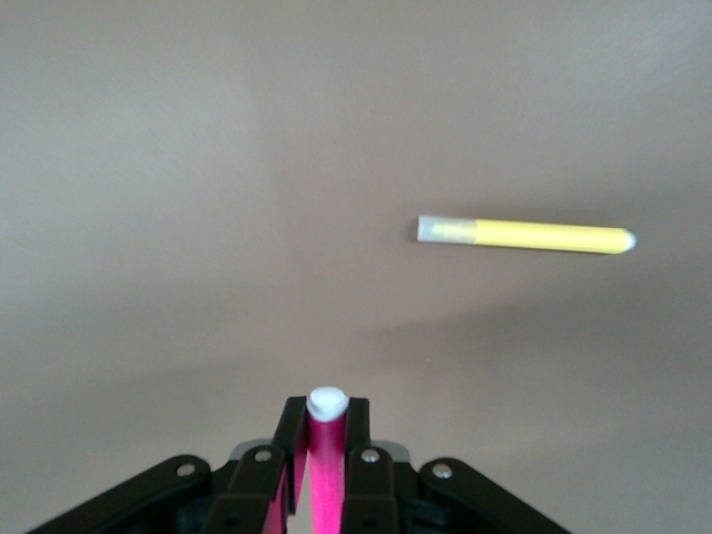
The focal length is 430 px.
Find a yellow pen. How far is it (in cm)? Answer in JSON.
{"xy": [596, 239], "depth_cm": 26.2}
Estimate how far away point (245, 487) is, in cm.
10.4
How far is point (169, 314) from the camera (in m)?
0.29
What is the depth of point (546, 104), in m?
0.26
